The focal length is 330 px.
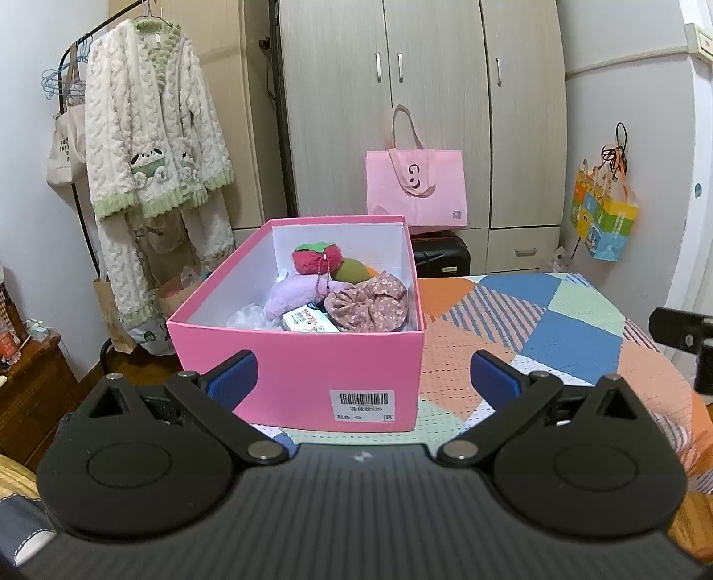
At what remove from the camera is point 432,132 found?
104.3 cm

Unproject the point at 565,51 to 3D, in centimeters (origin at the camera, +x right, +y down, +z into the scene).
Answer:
(82.7, -90.3, 92.1)

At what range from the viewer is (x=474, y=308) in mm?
447

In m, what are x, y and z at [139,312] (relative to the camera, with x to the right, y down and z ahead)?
(-0.664, 0.111, 0.836)

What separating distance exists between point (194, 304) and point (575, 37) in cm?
145.1

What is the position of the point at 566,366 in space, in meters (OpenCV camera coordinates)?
(0.231, 0.101, 0.314)

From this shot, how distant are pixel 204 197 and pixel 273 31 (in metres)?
0.663

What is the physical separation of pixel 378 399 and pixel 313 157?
38.66 inches

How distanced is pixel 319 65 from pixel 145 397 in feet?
3.717

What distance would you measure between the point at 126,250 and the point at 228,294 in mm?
686

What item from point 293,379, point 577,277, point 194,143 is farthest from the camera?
point 194,143

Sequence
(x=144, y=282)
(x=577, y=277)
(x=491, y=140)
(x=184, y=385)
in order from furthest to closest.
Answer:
(x=491, y=140) → (x=144, y=282) → (x=577, y=277) → (x=184, y=385)

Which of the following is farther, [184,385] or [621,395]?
[184,385]

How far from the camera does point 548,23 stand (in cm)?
83.4

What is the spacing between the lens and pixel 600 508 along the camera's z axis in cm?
3.4

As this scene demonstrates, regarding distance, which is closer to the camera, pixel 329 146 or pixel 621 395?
pixel 621 395

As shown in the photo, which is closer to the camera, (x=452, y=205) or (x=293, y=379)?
(x=293, y=379)

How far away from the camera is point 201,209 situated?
112.4 cm

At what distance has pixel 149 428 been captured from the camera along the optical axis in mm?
55

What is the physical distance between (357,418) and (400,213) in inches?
32.62

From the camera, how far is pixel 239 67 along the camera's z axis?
1.006 m

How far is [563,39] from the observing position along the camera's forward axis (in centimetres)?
89.8

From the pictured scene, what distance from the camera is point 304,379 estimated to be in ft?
0.783
